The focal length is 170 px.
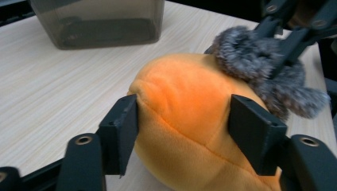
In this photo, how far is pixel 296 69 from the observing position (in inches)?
4.92

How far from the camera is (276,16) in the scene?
0.14 meters

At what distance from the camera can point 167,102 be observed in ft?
0.30

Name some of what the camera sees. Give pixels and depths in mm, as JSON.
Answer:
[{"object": "orange plush", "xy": [187, 107], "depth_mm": 90}]

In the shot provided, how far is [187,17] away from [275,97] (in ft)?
1.21

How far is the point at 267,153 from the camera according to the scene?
0.07 m

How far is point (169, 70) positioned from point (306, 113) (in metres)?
0.10

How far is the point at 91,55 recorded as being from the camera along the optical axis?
300 mm

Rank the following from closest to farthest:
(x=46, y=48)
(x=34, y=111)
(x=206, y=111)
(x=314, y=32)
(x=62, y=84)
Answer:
1. (x=206, y=111)
2. (x=314, y=32)
3. (x=34, y=111)
4. (x=62, y=84)
5. (x=46, y=48)

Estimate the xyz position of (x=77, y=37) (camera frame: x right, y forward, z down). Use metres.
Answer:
(-0.156, 0.294, -0.101)

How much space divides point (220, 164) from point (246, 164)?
1.3cm

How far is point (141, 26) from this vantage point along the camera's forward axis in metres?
0.31

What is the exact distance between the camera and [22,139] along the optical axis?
187 mm

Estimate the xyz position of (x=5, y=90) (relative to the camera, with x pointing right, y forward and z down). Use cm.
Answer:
(-22.3, 23.4, -0.7)

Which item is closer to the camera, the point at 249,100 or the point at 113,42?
the point at 249,100

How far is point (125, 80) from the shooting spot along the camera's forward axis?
261 mm

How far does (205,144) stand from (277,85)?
0.241 ft

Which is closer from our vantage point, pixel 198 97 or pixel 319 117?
pixel 198 97
